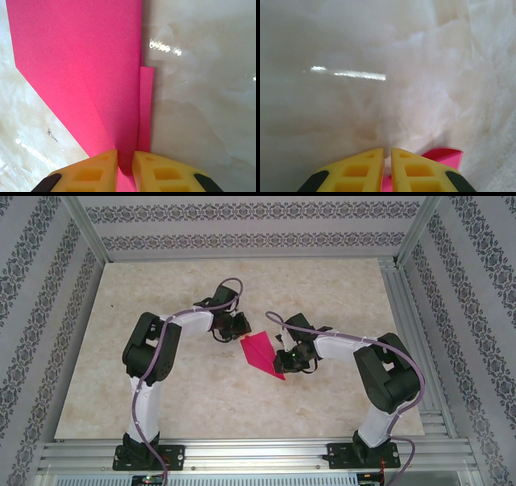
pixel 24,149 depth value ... 5.6 inches
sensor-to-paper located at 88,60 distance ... 3.4 inches
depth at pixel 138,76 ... 3.0 inches
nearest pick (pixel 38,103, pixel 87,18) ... pixel 87,18
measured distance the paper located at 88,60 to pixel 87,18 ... 0.8 inches
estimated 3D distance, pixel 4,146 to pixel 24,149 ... 1.3 inches
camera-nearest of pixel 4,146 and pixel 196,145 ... pixel 196,145
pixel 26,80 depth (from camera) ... 4.6 inches
